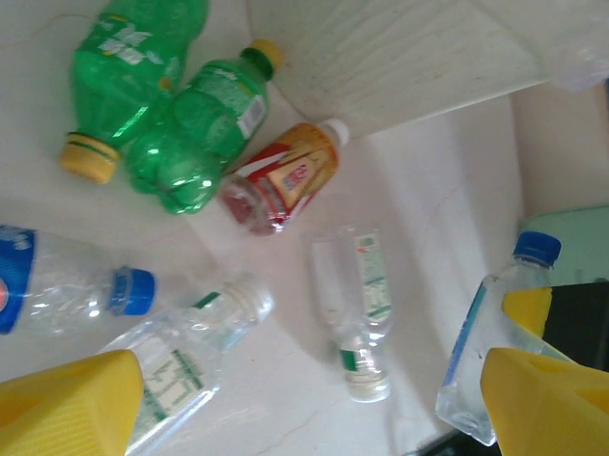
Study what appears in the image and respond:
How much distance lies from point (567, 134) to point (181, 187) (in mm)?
714

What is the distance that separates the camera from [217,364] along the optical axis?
0.243m

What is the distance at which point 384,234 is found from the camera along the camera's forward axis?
435mm

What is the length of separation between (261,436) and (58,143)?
0.270m

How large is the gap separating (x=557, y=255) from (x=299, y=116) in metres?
0.255

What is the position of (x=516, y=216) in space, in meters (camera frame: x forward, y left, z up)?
(0.654, -0.368, 0.020)

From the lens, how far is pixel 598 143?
2.102 feet

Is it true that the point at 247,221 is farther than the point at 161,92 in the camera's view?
Yes

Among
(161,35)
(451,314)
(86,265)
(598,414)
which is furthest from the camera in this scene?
(451,314)

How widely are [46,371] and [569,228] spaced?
2.247ft

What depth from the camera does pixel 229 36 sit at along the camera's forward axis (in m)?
0.337

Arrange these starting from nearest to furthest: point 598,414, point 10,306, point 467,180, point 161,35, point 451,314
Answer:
point 598,414, point 10,306, point 161,35, point 451,314, point 467,180

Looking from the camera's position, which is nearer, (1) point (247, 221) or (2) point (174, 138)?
(2) point (174, 138)

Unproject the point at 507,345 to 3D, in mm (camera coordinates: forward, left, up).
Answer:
(276, -148, -86)

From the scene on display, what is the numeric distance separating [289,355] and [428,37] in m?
0.274

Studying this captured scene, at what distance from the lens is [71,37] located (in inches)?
10.19

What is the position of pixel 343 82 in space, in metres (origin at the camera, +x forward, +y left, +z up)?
(0.317, -0.032, 0.122)

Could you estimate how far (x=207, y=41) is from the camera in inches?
12.73

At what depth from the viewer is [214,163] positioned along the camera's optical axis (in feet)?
0.855

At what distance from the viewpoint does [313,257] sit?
1.206 ft

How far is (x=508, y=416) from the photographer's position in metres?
0.083

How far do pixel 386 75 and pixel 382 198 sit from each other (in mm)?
172

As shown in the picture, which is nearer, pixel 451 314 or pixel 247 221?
pixel 247 221
